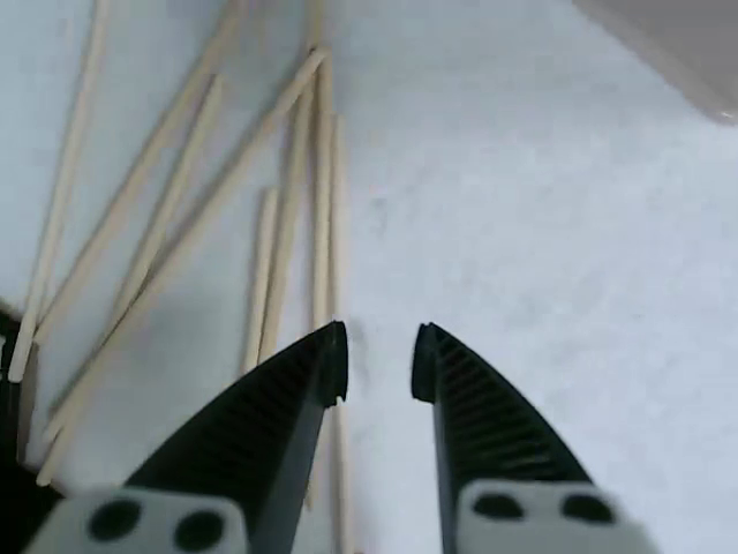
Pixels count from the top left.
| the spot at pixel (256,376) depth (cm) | 11.3 |
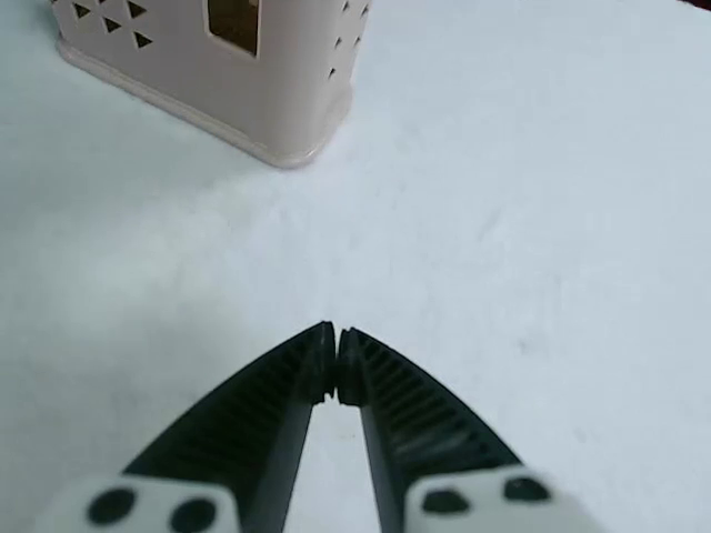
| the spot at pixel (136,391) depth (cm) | 17.9 |
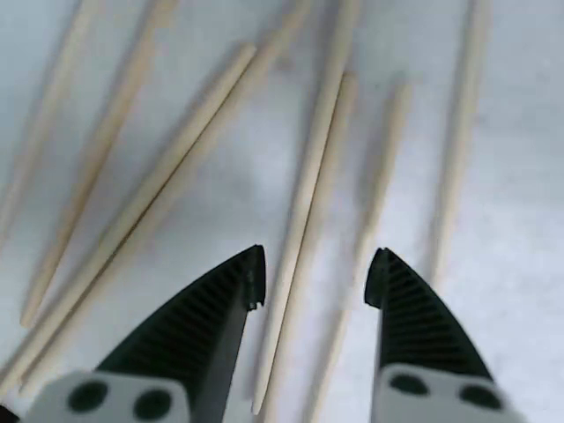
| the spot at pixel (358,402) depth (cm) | 16.7 |
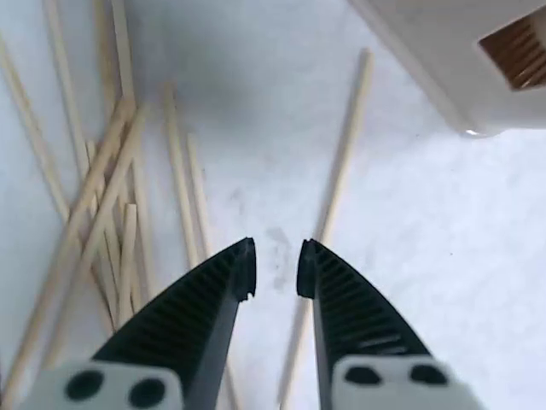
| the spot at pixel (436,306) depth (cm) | 20.7 |
